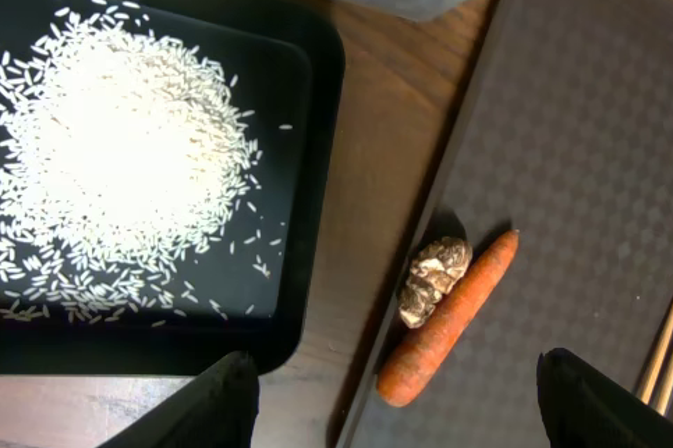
If objects are stored in an array ordered by image column, with index 0 at the left, which gets the last index: the chopstick @ 654,368 or the orange carrot-like stick @ 415,359?
A: the orange carrot-like stick
B: the chopstick
B
When the wrist drifts right in the image from above the orange carrot-like stick @ 415,359, is it going away from or toward the chopstick @ 654,368?
A: toward
B: away from
A
